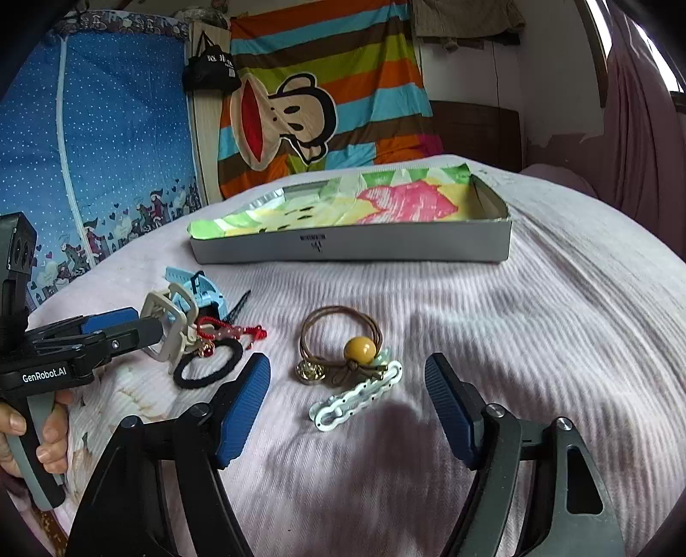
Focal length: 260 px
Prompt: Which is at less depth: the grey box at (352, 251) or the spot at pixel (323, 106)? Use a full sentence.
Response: Between the spot at pixel (323, 106) and the grey box at (352, 251), the nearer to the camera turns out to be the grey box at (352, 251).

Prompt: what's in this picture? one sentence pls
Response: Two black grippers with blue pads, one of them hand-held at the left, are over a pale ribbed bedspread with hair ties, clips and a shallow grey box on it.

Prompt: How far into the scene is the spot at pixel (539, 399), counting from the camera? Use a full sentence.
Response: Along the camera's viewing axis, the spot at pixel (539, 399) is 3.3 in out.

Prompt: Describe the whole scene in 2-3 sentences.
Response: Hair accessories lie on a pale pink ribbed bedspread: a mixed pile on the left, and a brown hair tie with a yellow bead next to a pale green clip in the middle. Behind them is a shallow grey box with colourful green, yellow and pink material inside, and a striped cloth with a cartoon monkey face hangs in the background beside a blue curtain. Black gripper jaws with blue pads reach in from the bottom, and a hand holds another gripper marked GenRobot.AI at the left.

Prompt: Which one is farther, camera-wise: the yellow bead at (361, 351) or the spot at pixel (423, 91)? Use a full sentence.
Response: Checking the yellow bead at (361, 351) against the spot at pixel (423, 91), the farther from the camera turns out to be the spot at pixel (423, 91).

